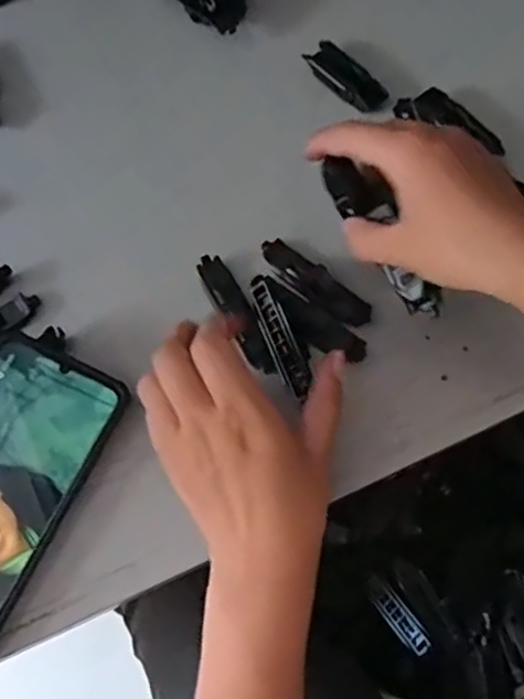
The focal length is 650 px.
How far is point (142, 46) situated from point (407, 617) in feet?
1.526

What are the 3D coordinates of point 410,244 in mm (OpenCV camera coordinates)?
(73, -51, 317)

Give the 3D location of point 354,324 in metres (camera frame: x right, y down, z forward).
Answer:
(0.056, -0.015, 0.388)

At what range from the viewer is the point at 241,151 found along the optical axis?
44.2cm

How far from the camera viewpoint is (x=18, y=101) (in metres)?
0.467

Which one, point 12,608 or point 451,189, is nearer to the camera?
point 451,189

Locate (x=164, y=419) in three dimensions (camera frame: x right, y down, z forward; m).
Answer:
(-0.048, 0.035, 0.325)

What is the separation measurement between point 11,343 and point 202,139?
19.0cm

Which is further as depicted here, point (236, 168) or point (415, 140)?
point (236, 168)

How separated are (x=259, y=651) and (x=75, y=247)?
0.275m

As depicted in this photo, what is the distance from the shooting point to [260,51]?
0.468 meters

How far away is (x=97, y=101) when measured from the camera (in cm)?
46.6

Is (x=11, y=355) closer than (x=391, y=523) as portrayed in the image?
Yes

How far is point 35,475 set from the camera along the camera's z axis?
35.7 centimetres

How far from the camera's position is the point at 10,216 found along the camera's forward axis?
17.25 inches

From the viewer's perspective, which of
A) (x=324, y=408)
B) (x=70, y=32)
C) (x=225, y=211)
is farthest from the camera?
(x=70, y=32)

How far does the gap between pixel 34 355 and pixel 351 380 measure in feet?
0.592

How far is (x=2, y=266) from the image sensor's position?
16.43 inches

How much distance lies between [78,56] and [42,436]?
0.282m

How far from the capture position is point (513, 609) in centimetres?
48.4

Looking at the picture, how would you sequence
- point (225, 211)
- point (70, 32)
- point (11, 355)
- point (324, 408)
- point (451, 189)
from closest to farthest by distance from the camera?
point (451, 189)
point (324, 408)
point (11, 355)
point (225, 211)
point (70, 32)

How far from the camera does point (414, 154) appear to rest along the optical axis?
0.311 metres

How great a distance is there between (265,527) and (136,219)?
232 mm
